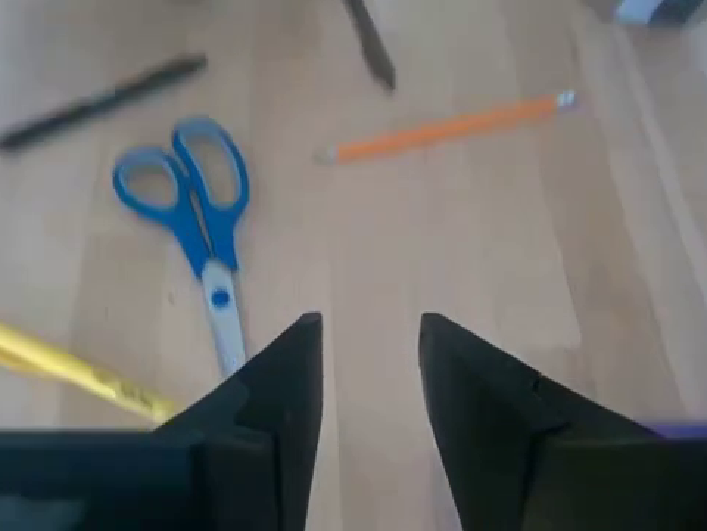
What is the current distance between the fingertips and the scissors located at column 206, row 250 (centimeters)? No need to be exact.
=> ~18 centimetres
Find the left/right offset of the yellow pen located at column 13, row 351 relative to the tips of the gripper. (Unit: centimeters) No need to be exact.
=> 17 centimetres left
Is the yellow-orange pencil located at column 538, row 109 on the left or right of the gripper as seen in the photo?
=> Right
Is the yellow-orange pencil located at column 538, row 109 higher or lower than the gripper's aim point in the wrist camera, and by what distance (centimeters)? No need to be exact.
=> 4 centimetres up
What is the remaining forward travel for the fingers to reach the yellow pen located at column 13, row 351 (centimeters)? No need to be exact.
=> ~11 centimetres
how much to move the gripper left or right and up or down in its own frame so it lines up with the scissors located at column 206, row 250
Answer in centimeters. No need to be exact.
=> 8 centimetres left; 3 centimetres down
